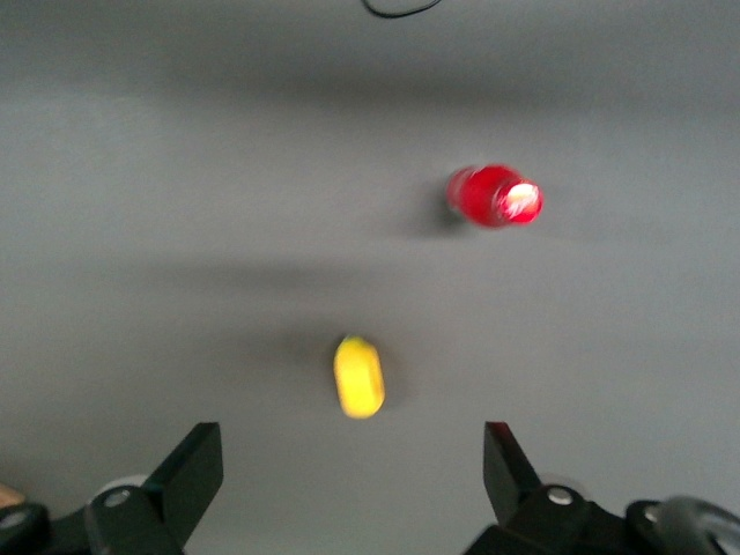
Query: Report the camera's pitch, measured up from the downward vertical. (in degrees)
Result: about 12°
